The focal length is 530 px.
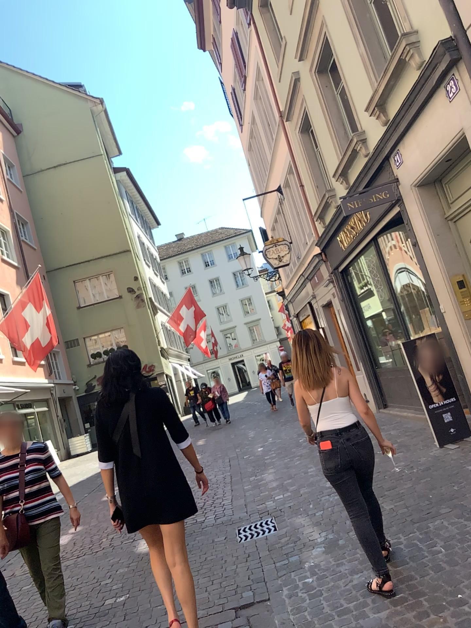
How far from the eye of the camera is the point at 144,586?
13.7 feet

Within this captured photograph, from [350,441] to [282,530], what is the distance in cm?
178

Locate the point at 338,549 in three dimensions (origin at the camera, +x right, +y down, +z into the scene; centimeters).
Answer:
(73, 170, 376)

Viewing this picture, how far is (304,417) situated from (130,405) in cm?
108

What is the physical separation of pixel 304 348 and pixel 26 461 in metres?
2.14

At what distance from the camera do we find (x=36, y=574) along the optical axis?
147 inches

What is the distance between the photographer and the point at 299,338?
3.23 meters

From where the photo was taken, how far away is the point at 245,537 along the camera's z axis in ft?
14.8

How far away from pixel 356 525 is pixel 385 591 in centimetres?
36

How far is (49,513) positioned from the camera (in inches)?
146

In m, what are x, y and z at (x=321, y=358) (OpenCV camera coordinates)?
(0.52, 0.28, 3.20)

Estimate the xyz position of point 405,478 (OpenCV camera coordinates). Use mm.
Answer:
(1562, 1541, 4875)

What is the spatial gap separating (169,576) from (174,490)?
0.57m

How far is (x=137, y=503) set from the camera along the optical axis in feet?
9.41

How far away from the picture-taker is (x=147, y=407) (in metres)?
2.98

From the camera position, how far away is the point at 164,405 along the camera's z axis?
3100 mm

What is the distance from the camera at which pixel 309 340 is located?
323cm
